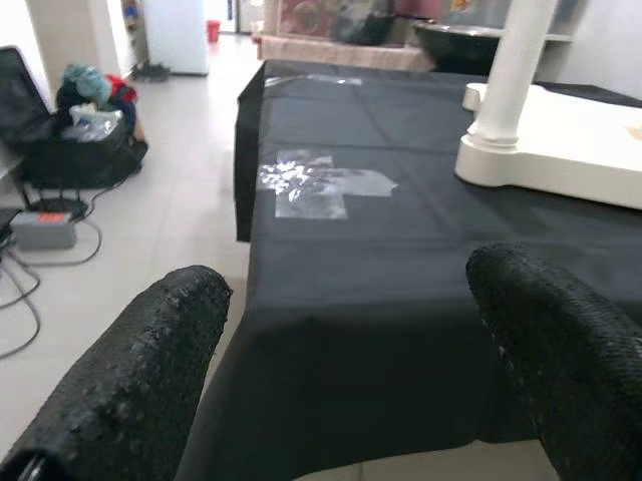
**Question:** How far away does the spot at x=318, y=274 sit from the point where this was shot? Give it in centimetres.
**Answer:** About 25.9 centimetres.

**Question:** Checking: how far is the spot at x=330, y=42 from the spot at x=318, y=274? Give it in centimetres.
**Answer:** approx 111.9 centimetres

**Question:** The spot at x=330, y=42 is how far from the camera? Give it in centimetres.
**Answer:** Somewhere near 120.0 centimetres.

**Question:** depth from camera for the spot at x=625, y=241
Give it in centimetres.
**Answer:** That's 33.0 centimetres.

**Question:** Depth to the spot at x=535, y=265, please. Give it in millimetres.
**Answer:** That's 81 millimetres.

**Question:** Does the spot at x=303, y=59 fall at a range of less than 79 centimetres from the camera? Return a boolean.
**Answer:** False

